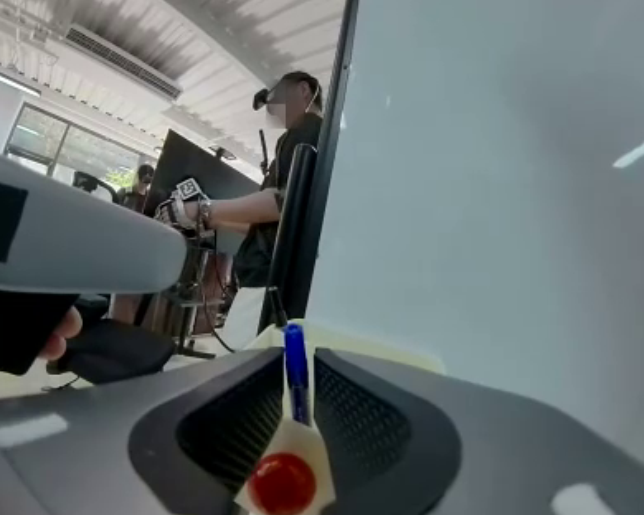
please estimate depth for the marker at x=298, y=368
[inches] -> 4.0 in
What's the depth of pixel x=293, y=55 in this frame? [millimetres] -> 1846 mm
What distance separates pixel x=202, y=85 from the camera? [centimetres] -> 230.1 cm
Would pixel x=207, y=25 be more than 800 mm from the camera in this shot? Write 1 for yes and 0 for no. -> 1
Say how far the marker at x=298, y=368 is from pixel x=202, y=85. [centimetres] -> 330.2 cm
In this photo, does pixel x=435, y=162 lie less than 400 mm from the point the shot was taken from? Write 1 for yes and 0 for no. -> 1
